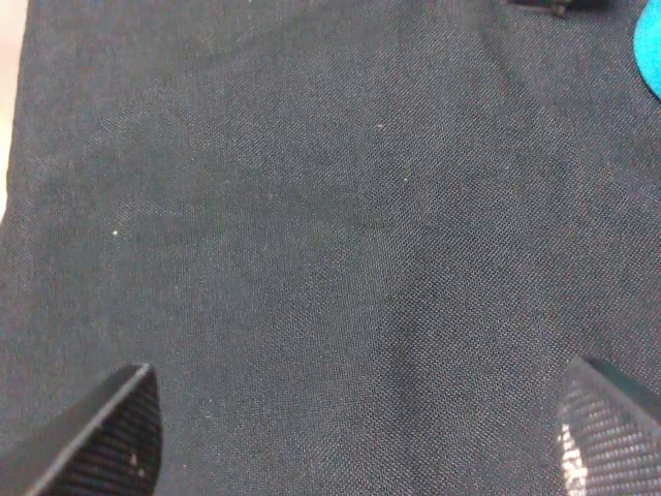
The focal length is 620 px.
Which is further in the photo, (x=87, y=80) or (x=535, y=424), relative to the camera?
(x=87, y=80)

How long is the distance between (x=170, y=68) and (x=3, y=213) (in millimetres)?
141

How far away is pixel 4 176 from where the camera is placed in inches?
15.98

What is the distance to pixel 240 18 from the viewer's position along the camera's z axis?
0.430 m

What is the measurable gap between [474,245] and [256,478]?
17.9 cm

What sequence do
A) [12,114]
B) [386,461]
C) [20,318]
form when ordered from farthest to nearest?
1. [12,114]
2. [20,318]
3. [386,461]

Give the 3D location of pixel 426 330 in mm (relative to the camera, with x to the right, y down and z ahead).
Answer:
(51, 44, 356)

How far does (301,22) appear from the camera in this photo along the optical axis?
1.398 feet

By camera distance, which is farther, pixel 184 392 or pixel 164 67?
pixel 164 67

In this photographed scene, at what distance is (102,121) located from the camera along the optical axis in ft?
1.355

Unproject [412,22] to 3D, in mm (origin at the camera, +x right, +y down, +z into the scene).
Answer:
(51, -153, 420)

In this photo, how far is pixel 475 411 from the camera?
33.9cm

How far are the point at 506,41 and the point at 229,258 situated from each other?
0.743 ft

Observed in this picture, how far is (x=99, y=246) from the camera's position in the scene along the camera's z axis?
15.16 inches

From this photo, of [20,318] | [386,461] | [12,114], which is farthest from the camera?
[12,114]

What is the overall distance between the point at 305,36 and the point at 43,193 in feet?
0.647

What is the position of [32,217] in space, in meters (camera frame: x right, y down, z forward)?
(-0.190, -0.022, 0.395)

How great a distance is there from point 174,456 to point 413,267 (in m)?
0.169

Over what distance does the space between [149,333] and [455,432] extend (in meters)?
0.182

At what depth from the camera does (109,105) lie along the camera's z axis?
41.6cm

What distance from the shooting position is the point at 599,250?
0.364 m

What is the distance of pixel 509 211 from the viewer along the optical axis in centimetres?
37.5
